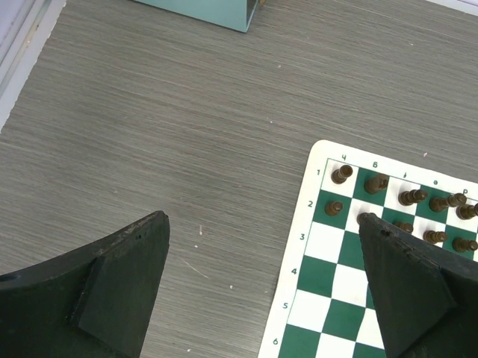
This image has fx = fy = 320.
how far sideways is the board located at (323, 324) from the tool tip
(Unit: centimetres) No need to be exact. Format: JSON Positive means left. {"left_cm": -6}
